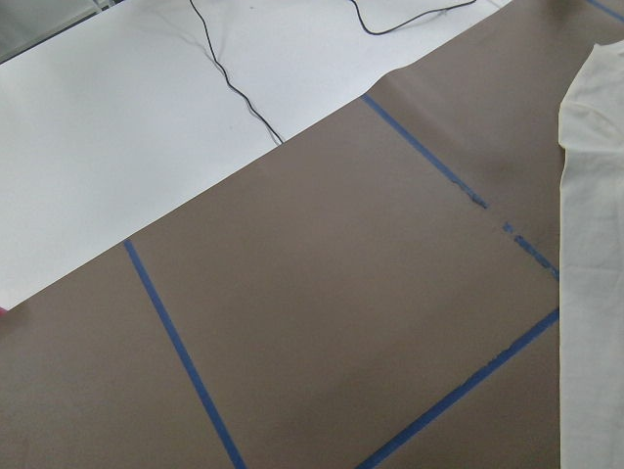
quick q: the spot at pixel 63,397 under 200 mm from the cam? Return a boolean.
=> False
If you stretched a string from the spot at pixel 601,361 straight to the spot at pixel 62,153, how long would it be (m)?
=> Around 0.905 m
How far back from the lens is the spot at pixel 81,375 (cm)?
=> Around 52.8 cm
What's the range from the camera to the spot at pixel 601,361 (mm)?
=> Around 465 mm
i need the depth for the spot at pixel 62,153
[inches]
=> Around 33.6 in
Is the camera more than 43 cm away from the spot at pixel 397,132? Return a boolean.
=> True
